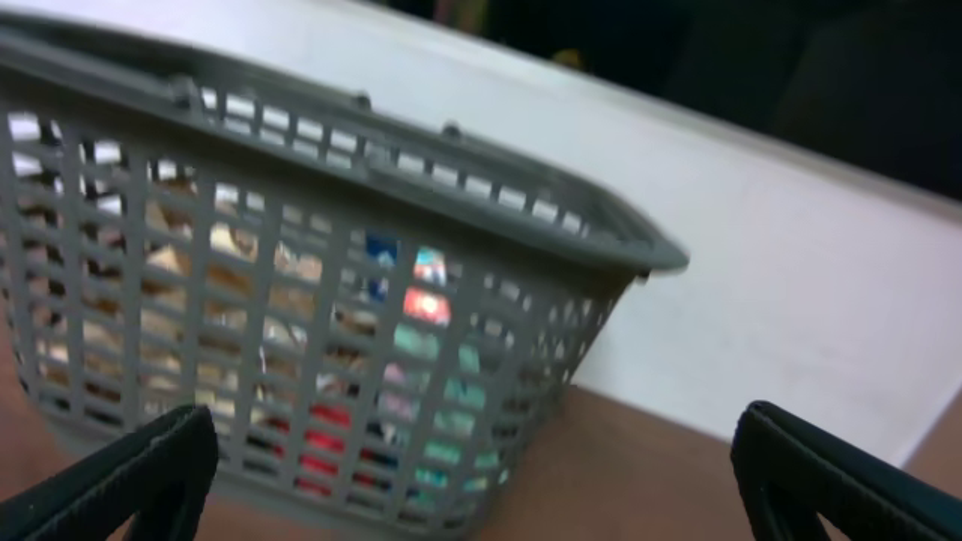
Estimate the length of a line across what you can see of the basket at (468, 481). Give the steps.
Real size ≈ 36.5 cm
Edges: (242, 486), (357, 93)
Apparent size = sqrt((357 - 242)^2 + (486 - 93)^2) = 409 px
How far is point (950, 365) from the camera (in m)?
0.600
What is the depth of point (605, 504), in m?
0.477
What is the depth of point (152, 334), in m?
0.283
